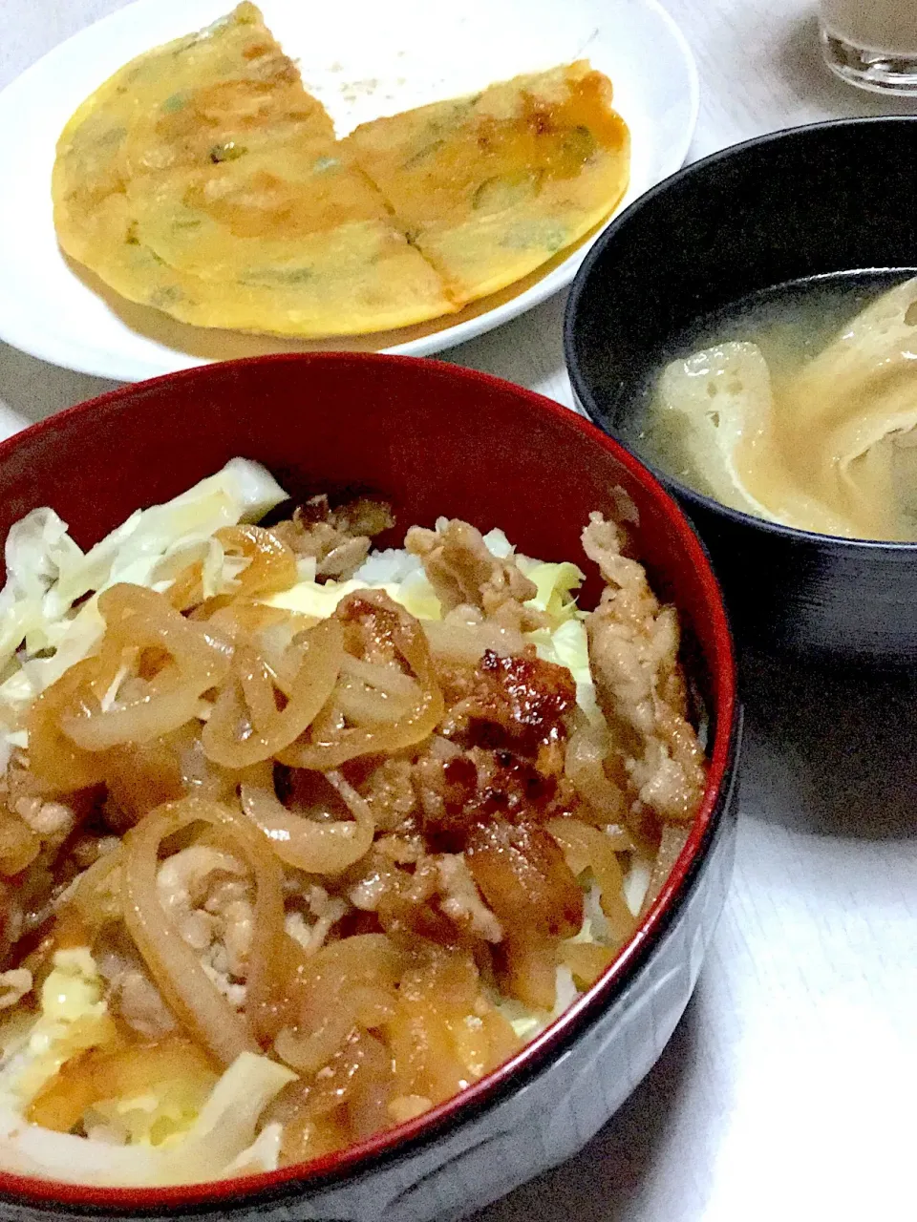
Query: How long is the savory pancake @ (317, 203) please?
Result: I make the savory pancake @ (317, 203) about 16 cm.
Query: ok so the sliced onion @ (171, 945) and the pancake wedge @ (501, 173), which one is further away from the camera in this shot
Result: The pancake wedge is deeper.
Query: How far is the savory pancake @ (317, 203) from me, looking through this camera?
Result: Maybe 50 cm.
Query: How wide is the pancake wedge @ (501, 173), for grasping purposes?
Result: Something like 7 cm.
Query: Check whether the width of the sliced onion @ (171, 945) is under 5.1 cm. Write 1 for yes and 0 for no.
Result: 1
